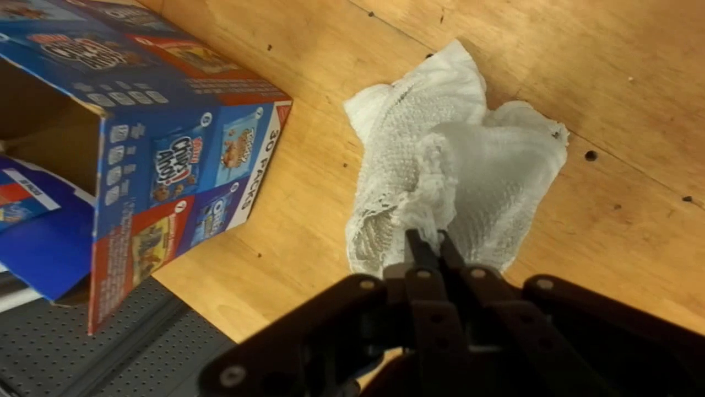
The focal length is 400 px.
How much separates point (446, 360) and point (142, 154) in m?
0.248

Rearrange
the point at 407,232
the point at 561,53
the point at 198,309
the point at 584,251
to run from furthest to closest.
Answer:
the point at 198,309 → the point at 584,251 → the point at 561,53 → the point at 407,232

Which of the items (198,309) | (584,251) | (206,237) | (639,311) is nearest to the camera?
(639,311)

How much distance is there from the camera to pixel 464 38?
351mm

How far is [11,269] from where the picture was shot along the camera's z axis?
0.938ft

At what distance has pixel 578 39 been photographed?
0.321m

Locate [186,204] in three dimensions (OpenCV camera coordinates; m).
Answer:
(-0.143, 0.003, 0.343)

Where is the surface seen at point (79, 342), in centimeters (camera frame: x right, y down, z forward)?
(-68.2, 35.0, 100.5)

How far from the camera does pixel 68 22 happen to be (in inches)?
12.19

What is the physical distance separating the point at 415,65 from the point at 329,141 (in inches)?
4.59

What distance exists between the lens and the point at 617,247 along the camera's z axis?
0.355 m

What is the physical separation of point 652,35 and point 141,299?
4.095 feet

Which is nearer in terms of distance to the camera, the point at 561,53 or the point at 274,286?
the point at 561,53

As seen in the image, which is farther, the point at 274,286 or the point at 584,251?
the point at 274,286

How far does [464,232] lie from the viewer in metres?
0.192

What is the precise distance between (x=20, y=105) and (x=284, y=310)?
0.349 m

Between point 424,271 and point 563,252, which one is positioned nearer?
point 424,271

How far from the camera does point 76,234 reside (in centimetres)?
32.5

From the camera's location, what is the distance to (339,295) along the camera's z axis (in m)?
0.114

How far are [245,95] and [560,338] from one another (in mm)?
328

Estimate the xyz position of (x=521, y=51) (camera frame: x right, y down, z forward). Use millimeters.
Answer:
(140, -125, 338)

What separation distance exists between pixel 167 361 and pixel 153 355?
0.141 feet

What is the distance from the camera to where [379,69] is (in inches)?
15.22
